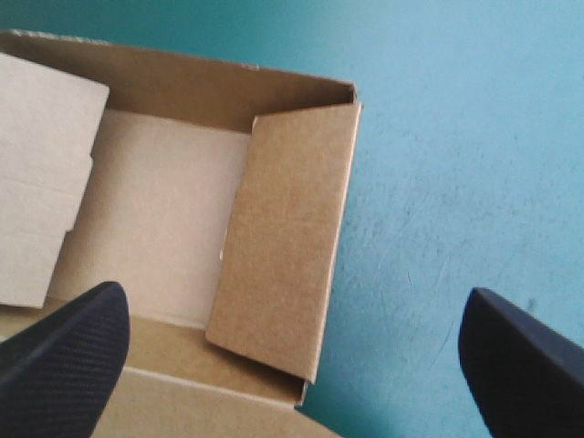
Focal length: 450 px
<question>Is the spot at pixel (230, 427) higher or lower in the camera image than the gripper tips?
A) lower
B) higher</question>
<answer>A)</answer>
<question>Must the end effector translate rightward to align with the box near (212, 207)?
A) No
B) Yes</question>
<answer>A)</answer>
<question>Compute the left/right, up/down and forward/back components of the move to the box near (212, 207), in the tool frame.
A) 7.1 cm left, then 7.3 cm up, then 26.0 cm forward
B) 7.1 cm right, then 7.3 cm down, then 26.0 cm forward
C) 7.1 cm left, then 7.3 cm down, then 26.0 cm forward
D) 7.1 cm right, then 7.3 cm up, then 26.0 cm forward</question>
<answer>C)</answer>
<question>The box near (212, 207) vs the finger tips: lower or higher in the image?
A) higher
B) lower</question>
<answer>A)</answer>
